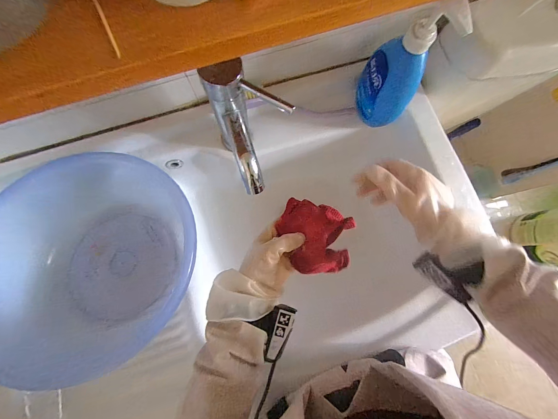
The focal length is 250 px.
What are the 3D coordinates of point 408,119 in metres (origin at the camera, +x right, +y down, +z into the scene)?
(0.238, -0.165, 0.456)

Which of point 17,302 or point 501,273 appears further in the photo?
point 17,302

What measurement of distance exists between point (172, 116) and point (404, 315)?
20.95 inches

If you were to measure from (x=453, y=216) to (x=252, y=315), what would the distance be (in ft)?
0.893

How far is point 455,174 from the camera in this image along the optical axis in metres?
0.443

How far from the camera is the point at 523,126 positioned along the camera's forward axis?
116.1 centimetres

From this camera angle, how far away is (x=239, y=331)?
0.304 metres

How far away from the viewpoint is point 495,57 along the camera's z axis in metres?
0.381

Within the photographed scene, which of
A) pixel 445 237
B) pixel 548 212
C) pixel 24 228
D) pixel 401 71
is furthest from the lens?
pixel 548 212

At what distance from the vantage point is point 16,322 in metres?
0.380

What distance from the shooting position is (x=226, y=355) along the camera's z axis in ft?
0.964

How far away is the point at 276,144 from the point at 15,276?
1.758 ft

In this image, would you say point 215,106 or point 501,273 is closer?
point 501,273

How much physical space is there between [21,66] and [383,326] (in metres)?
0.544

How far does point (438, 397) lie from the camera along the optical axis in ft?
0.567

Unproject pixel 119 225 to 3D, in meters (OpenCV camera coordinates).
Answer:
(-0.310, 0.032, 0.485)

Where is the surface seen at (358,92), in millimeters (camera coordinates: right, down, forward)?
(145, -212, 453)

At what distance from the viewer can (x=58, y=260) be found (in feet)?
1.432

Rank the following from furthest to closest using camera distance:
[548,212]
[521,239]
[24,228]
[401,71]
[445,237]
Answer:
[521,239] → [548,212] → [24,228] → [401,71] → [445,237]

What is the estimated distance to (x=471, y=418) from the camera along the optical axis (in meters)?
0.155

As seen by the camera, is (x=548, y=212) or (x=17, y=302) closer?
(x=17, y=302)

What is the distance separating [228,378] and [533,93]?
5.073ft

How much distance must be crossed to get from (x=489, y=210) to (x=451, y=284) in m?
1.481
